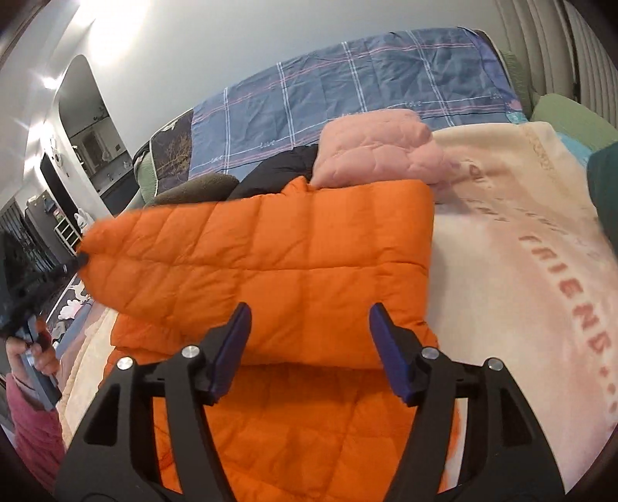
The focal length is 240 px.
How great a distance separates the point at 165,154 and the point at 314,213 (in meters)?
1.397

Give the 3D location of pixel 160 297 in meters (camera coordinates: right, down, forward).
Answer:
(-0.132, 0.045, 0.179)

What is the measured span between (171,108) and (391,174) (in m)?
1.501

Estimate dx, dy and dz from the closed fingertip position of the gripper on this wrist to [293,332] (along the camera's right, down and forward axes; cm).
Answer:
(-1.1, 1.9, 2.0)

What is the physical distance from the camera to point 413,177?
29.0 cm

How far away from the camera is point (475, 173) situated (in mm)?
385

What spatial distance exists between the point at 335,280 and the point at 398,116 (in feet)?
1.122

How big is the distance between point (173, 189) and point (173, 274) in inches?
13.47

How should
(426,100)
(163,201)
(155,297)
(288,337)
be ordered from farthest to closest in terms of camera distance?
(426,100)
(163,201)
(155,297)
(288,337)

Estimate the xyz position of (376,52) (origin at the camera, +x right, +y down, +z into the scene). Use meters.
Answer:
(0.279, -0.800, 0.705)

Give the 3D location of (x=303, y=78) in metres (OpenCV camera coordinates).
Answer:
(-0.025, -0.724, 0.834)

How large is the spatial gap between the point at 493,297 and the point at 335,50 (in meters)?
1.070

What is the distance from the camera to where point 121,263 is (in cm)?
20.3

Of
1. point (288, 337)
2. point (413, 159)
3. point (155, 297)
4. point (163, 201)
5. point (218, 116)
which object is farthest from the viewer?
point (218, 116)

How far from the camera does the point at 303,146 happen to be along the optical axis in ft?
1.786

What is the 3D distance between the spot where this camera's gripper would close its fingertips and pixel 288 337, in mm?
33

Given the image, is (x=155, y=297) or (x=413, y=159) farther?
(x=413, y=159)

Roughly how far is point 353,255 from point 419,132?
0.851 feet

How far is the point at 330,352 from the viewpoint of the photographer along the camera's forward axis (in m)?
0.141

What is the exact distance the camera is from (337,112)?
2.694 ft

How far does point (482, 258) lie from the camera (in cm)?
19.9

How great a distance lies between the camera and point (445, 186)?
0.295 m

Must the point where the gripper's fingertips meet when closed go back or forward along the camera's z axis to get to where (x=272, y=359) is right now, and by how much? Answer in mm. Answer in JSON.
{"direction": "forward", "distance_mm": 22}

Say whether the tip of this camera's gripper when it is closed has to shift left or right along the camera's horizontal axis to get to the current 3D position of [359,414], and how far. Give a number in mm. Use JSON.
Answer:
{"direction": "right", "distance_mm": 34}

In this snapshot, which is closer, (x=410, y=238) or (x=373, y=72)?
(x=410, y=238)

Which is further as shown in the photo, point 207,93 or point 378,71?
point 207,93

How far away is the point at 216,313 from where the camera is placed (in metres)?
0.166
